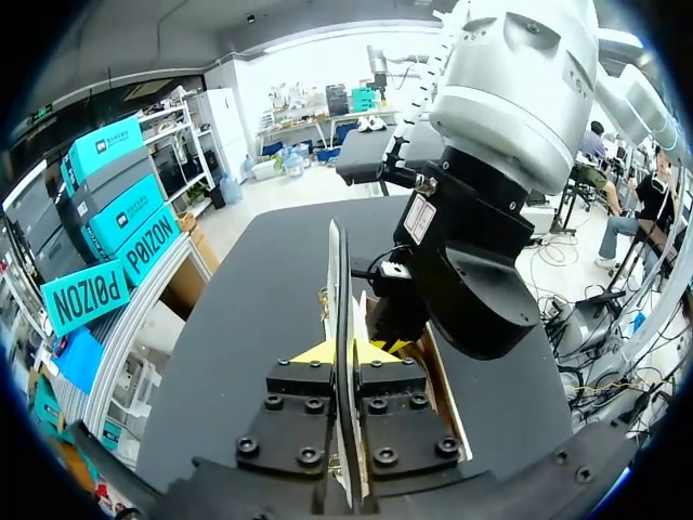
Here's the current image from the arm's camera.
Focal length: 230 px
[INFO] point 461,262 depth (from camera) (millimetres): 107
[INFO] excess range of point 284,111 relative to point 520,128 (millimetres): 4291
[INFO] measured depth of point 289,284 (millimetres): 465
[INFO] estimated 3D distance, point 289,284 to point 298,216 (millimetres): 304
